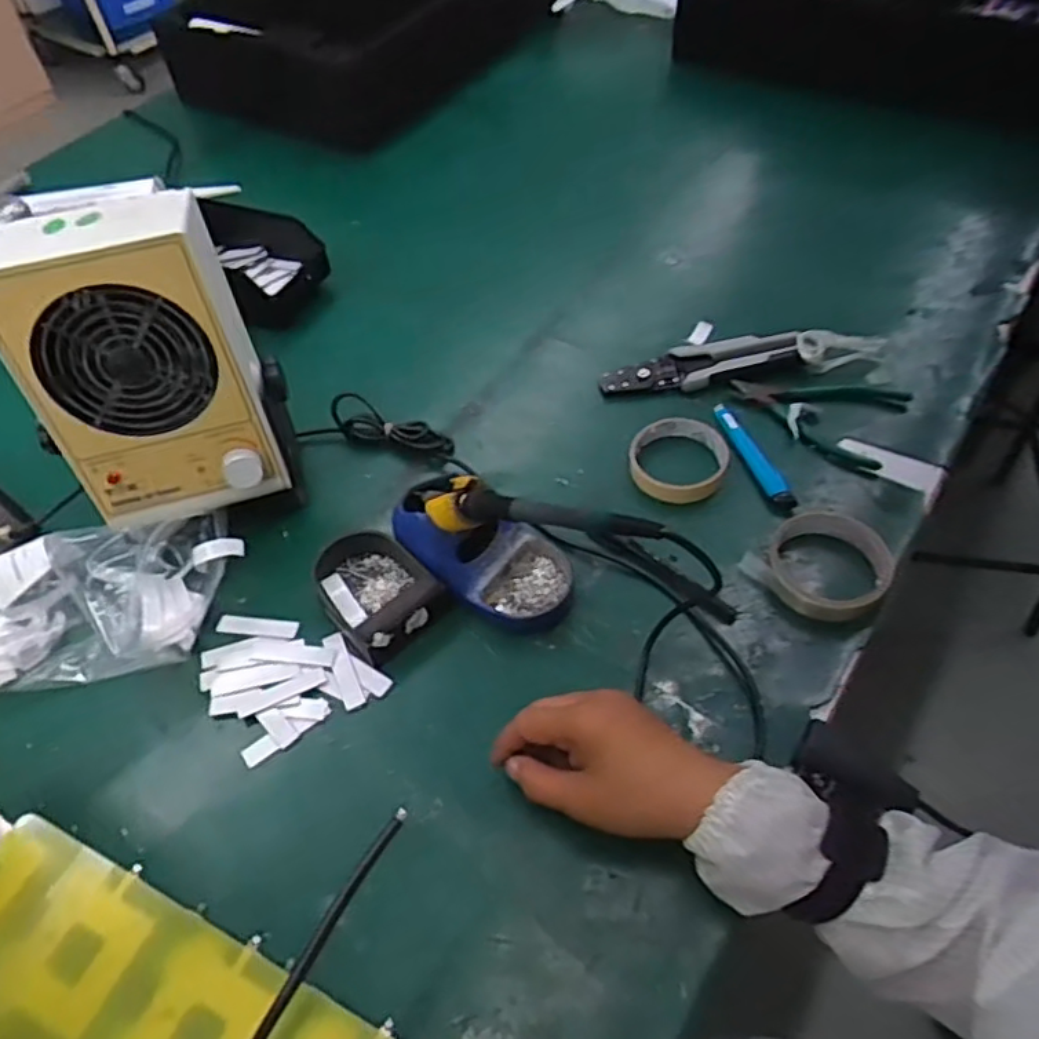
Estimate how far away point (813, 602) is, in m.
0.575
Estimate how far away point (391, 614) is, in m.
0.580
